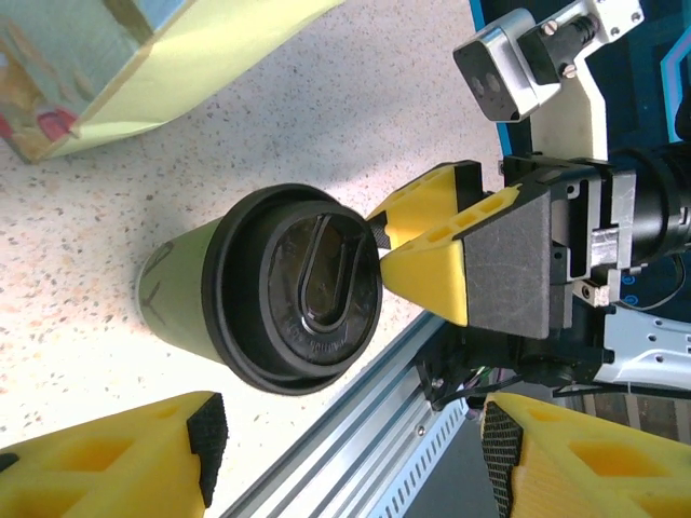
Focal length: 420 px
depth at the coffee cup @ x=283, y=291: 153 mm
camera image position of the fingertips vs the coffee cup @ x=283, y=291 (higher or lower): lower
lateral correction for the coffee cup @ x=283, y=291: left
